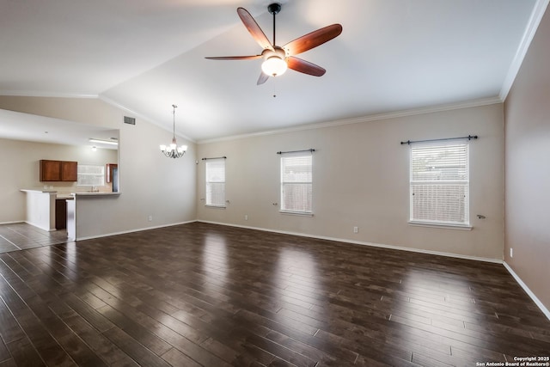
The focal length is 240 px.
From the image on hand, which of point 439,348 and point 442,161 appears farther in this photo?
point 442,161

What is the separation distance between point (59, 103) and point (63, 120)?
0.35 meters

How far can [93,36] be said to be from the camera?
117 inches

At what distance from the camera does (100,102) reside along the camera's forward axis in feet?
18.5

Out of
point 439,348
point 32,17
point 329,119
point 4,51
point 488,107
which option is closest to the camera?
point 439,348

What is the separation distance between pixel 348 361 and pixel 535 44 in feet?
11.7

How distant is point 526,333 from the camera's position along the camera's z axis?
81.2 inches

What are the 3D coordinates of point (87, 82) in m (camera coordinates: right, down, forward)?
(-3.53, -1.90, 4.55)

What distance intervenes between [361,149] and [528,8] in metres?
3.00

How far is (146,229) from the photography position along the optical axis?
262 inches

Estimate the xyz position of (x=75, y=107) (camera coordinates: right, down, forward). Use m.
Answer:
(-4.33, -1.66, 5.25)

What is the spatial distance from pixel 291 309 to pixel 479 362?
1494 millimetres

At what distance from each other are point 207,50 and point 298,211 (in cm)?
393

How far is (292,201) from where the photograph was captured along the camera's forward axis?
6.13 meters

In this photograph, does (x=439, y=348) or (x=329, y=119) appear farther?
(x=329, y=119)

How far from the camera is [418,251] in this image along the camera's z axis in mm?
4492

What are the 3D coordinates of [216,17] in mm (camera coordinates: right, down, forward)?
(-704, -1984, 2898)

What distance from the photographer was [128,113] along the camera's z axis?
6207mm

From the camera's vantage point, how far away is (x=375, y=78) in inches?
148

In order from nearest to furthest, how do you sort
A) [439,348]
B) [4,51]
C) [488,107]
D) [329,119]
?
[439,348], [4,51], [488,107], [329,119]

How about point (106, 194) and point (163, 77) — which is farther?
point (106, 194)

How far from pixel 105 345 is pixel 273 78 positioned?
401 cm

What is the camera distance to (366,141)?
16.6 feet
